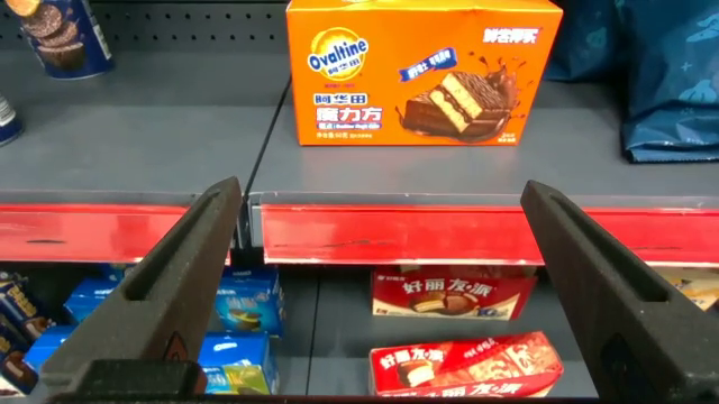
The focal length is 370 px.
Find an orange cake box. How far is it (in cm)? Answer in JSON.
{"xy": [418, 71], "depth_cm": 24.5}
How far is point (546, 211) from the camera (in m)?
0.11
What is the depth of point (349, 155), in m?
0.27
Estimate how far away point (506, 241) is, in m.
0.24
